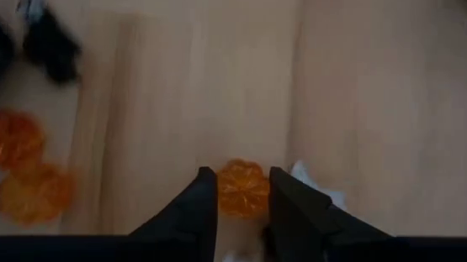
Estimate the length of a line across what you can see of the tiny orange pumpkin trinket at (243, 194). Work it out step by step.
Physical span ≈ 2.3 cm
Edges: (243, 159), (243, 217)
Apparent span = 217 - 159 = 58 px
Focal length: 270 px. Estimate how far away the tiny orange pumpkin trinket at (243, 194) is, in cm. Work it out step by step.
Distance = focal length * physical span / apparent span = 270 * 2.3 / 58 = 10.7 cm
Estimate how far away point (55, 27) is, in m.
0.109
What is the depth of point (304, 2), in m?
0.129
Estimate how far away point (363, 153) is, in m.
0.127
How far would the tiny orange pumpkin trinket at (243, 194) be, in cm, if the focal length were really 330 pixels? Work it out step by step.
Distance = focal length * physical span / apparent span = 330 * 2.3 / 58 = 13.1 cm
